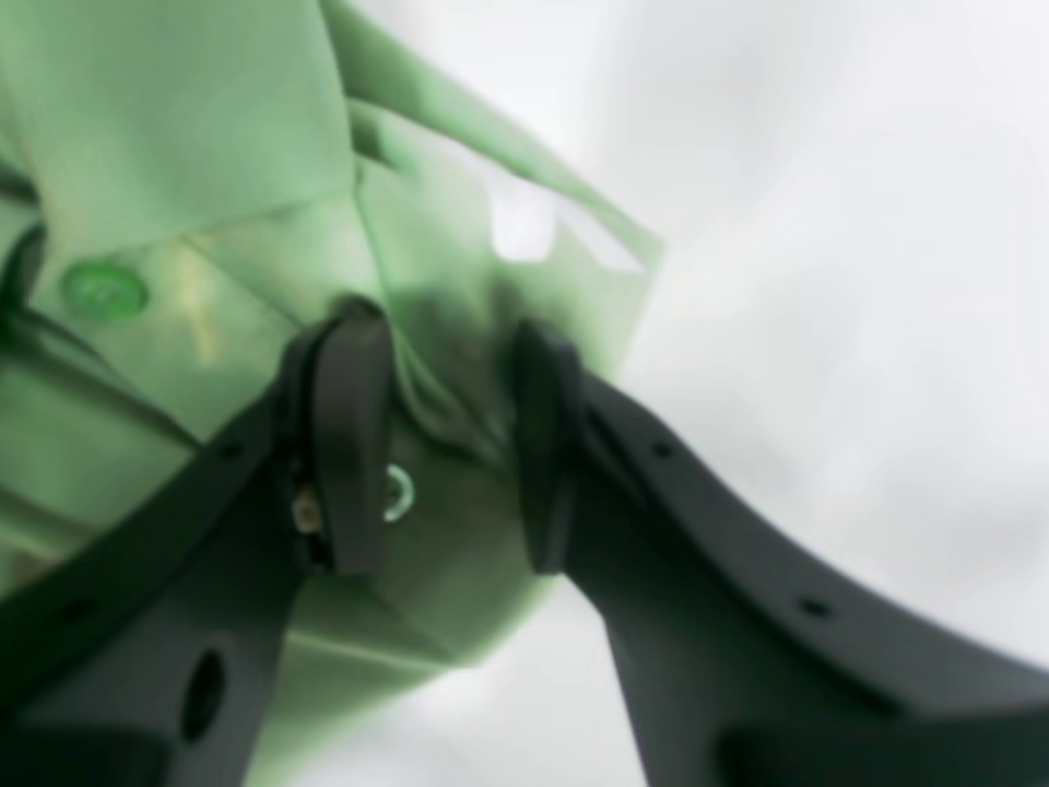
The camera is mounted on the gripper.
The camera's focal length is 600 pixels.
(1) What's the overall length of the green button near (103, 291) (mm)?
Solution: about 17mm
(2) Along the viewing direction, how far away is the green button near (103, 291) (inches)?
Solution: about 4.6in
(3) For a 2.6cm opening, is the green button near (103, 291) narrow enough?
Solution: yes
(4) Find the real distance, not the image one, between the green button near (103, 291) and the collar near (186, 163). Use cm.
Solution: about 3.0cm
